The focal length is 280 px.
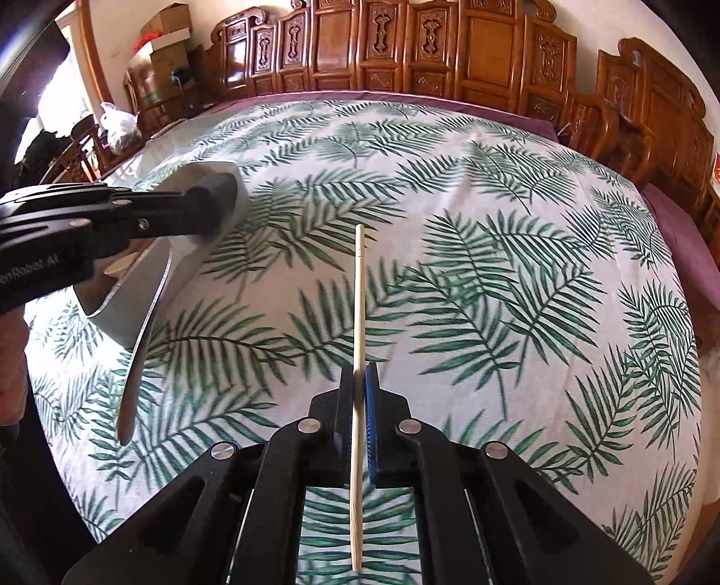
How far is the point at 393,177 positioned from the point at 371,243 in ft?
0.370

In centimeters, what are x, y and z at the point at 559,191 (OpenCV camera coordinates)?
(26.3, -14.7, 27.0)

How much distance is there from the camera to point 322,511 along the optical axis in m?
0.120

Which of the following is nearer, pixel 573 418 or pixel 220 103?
pixel 573 418

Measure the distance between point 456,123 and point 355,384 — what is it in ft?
1.606

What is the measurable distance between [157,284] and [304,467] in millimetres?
208

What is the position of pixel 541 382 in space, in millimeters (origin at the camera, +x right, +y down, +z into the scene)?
(121, 52, 148)

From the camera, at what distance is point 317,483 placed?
0.066m

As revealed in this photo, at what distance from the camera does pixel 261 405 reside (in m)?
0.157

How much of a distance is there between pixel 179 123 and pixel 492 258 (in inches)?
44.65

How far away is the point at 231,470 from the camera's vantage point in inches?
2.30

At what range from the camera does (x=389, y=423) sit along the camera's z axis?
0.268 ft

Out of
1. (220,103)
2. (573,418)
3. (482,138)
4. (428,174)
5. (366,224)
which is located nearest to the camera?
(573,418)

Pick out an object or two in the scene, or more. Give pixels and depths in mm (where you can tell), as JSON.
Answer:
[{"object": "grey tray", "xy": [189, 266], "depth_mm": 220}, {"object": "metal utensil", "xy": [144, 333]}, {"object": "wooden chopstick", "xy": [359, 297]}]

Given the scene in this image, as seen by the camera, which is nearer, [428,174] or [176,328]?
[176,328]

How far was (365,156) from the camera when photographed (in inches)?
12.69

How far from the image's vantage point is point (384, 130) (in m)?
0.377

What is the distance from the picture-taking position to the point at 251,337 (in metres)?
0.186
